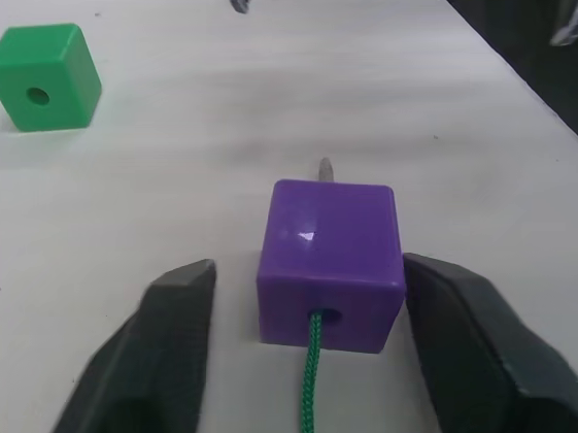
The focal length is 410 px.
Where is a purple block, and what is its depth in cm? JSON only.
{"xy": [332, 255], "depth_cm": 8.0}
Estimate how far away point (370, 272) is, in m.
0.076
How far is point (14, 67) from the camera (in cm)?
14.0
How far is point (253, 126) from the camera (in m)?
0.158
